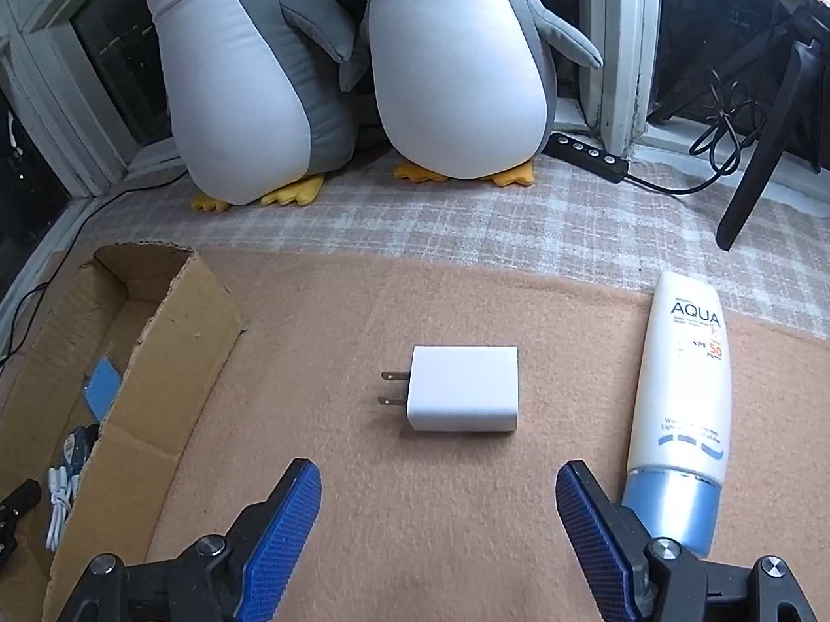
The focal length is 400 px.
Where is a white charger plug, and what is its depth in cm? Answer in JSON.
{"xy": [462, 390], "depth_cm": 16.9}
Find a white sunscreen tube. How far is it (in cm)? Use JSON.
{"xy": [681, 403], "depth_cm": 14.4}
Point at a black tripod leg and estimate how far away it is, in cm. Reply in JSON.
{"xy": [756, 167], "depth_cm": 17.3}
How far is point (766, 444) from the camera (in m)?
0.150
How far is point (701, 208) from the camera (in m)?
0.235
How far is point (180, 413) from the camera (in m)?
0.188
